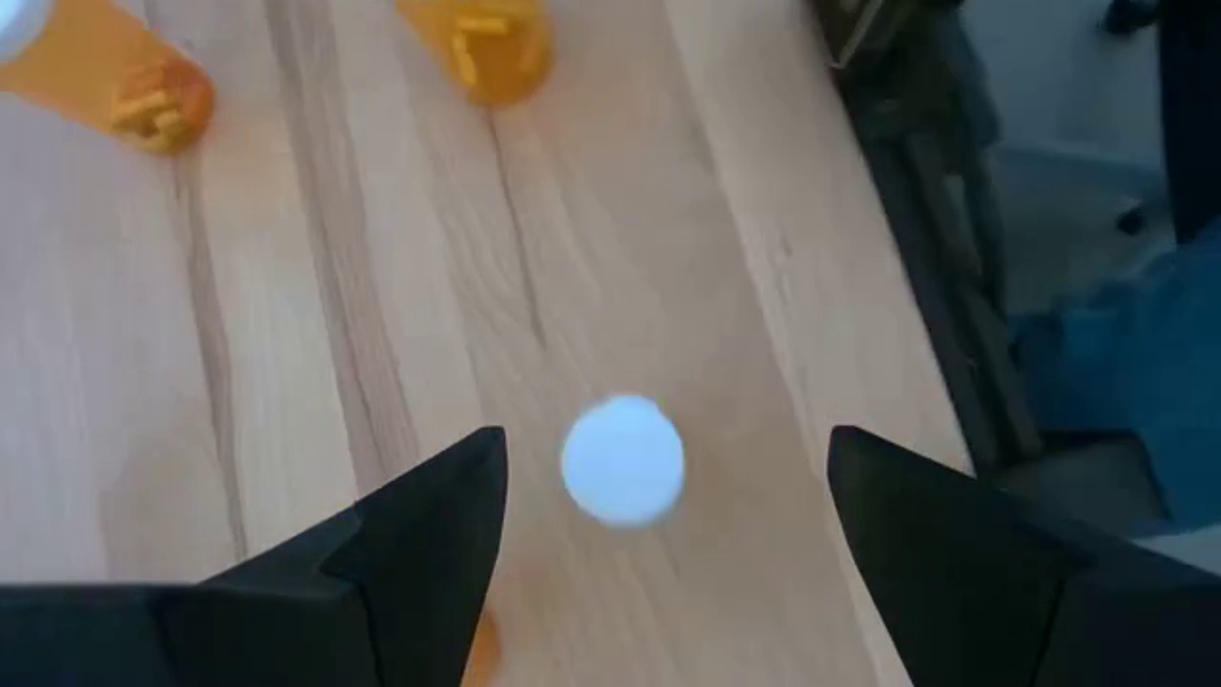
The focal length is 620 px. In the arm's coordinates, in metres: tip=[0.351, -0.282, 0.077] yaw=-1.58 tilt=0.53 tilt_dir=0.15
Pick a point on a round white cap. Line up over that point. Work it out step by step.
Round white cap: at (620, 460)
Where the gripper would land: (673, 457)
Offset right in the picture ≈ -0.011 m
Offset up in the picture ≈ -0.001 m
Picture right, in the arm's axes = (cos(yaw), sin(yaw)) = (cos(-1.58), sin(-1.58)) = (-0.009, -1.000)
Picture up, in the arm's axes = (-sin(yaw), cos(yaw)) = (1.000, -0.009)
Move = offset right · picture right + offset up · picture up = -0.011 · (-0.009, -1.000) + (-0.001) · (1.000, -0.009) = (-0.001, 0.011) m
Goal = tip + move = (0.351, -0.282) + (-0.001, 0.011) = (0.350, -0.271) m
Length of the move = √((-0.001)² + 0.011²) = 0.011 m
Lined up to begin with (within 0.02 m)? 0.011 < 0.02, so yes
